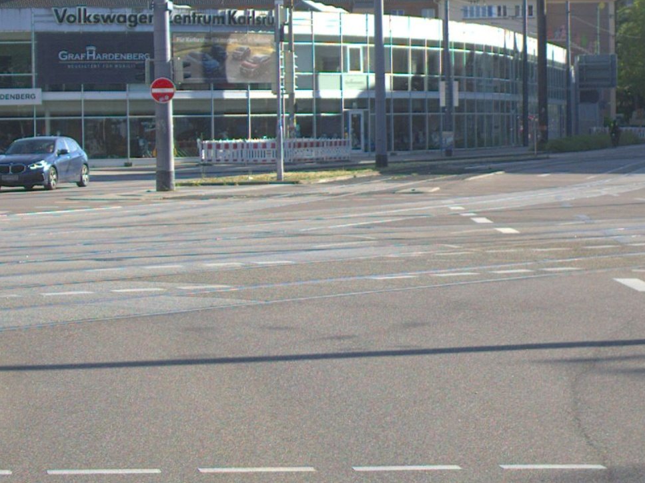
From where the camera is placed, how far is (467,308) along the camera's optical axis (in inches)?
769

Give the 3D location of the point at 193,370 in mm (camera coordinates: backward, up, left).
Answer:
(-15127, -844, 856)

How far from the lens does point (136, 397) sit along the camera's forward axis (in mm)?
13320

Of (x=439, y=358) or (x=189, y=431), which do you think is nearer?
(x=189, y=431)

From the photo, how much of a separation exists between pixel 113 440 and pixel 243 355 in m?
4.28

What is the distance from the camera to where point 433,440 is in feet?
38.9

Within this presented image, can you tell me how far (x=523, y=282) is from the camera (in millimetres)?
22254

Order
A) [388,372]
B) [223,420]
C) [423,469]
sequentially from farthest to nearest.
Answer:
[388,372] > [223,420] > [423,469]

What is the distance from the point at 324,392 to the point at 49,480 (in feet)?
12.3

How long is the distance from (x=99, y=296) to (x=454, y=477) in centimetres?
1079

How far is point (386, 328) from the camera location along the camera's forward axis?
58.7ft

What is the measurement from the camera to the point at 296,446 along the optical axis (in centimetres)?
1150

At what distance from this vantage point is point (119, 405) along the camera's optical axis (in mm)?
13042

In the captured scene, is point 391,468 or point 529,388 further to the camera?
point 529,388

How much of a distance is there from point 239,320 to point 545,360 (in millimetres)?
3433

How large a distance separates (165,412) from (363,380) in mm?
1993

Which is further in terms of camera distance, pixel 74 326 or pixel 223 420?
pixel 74 326

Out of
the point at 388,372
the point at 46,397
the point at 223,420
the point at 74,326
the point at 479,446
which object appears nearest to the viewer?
the point at 479,446

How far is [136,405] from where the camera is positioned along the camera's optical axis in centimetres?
1318

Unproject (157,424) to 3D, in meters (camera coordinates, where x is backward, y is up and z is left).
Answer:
(-12.23, -0.98, 0.89)

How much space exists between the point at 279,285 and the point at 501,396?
876 centimetres

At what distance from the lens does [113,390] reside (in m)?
13.9

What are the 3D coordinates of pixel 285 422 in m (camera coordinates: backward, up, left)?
(-12.49, -0.98, 0.20)
